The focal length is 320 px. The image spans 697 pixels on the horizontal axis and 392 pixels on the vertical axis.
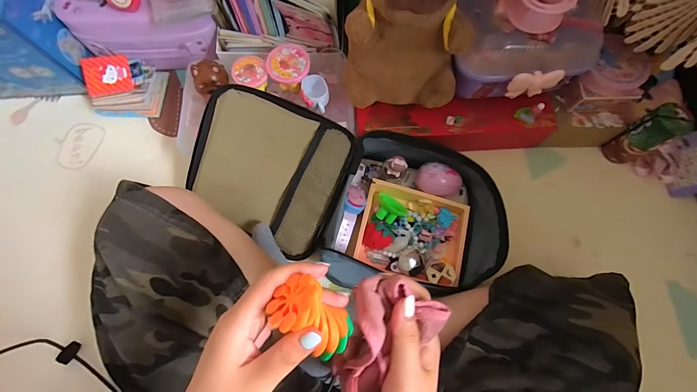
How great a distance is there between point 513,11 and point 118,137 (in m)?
0.663

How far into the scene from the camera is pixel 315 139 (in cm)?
48.8

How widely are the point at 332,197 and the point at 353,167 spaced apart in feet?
0.190

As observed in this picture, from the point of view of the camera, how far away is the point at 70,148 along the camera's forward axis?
0.571 m

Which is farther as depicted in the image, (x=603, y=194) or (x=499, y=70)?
(x=603, y=194)

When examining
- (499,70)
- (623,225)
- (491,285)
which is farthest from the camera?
(623,225)

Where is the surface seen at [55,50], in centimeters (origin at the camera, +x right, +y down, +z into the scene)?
(-47.0, -23.3, 51.0)

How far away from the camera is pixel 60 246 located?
53.8 cm

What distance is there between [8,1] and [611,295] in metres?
0.885

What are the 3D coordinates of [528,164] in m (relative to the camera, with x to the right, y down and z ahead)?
(0.328, -0.057, 0.581)

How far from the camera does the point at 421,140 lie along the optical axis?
517mm

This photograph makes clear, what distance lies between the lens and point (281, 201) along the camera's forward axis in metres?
0.508

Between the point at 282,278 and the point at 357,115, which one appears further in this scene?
the point at 357,115

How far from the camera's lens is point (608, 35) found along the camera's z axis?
49.4cm

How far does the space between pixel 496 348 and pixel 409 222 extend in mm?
219

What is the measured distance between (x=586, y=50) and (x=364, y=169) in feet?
1.193

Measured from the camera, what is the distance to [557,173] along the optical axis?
579 millimetres

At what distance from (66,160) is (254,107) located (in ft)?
1.247

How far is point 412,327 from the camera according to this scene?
9.13 inches

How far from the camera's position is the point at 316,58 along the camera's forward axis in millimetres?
521

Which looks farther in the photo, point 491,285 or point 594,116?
point 594,116

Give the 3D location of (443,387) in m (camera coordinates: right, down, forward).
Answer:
(0.108, 0.217, 0.361)

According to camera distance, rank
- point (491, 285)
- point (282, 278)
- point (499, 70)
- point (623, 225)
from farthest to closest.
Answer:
point (623, 225), point (499, 70), point (491, 285), point (282, 278)
